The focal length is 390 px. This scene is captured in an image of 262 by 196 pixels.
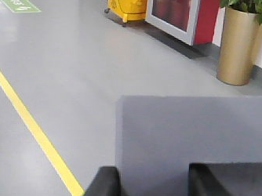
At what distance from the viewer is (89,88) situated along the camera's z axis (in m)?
2.507

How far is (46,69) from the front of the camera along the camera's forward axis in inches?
106.45

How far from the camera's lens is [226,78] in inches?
110.38

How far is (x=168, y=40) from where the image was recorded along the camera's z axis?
3549mm

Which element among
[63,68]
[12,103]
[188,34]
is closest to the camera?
[12,103]

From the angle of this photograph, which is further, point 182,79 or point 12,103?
point 182,79

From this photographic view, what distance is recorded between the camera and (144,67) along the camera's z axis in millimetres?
2915

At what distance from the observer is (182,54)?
10.719 feet

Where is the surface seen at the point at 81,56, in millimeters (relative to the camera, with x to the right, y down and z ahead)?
(-377, -314, 2979)

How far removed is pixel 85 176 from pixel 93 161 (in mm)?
117

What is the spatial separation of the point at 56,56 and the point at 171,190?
2.888 metres

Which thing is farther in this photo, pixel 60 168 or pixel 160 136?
pixel 60 168

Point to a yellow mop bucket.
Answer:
[126,0]

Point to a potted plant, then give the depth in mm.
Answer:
(248, 2), 2537 mm

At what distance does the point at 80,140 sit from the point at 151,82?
2.886 ft

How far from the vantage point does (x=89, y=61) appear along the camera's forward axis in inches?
114.77

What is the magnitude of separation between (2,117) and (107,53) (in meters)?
1.209

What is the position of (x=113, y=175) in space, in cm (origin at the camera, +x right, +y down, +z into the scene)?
(-0.5, 2.3, 11.6)

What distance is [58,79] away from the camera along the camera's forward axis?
258.1 centimetres
